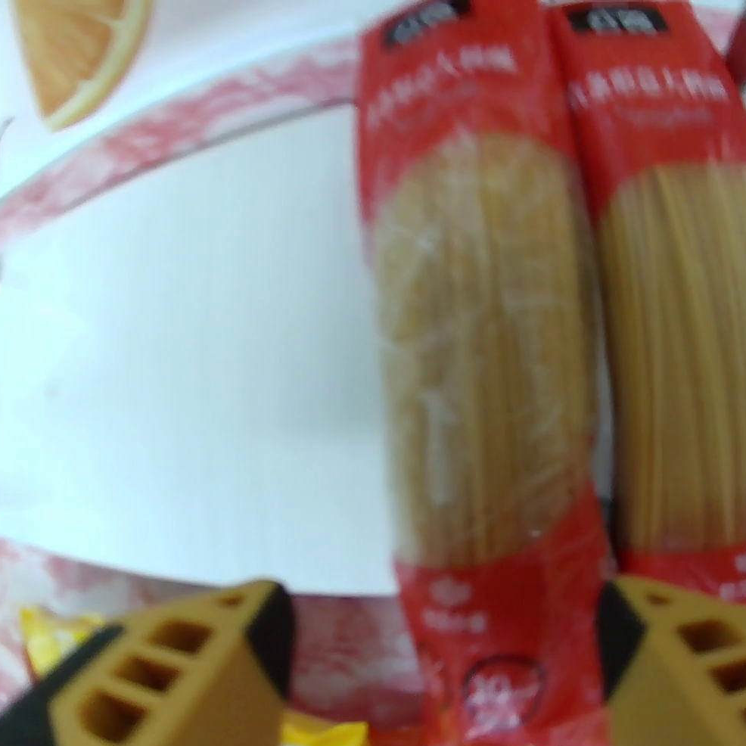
In 3D, how far are the fingertips from the red spaghetti pack at (474, 216)?
Answer:
~101 mm
